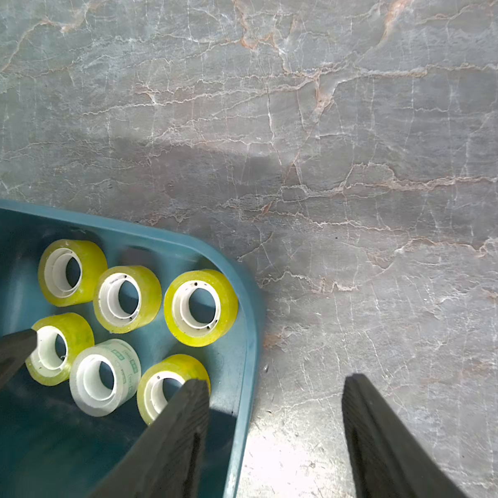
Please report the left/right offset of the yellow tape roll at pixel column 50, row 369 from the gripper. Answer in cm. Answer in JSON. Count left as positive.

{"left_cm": 17.1}

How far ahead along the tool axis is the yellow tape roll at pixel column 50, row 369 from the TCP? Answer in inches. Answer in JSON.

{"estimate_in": 3.3}

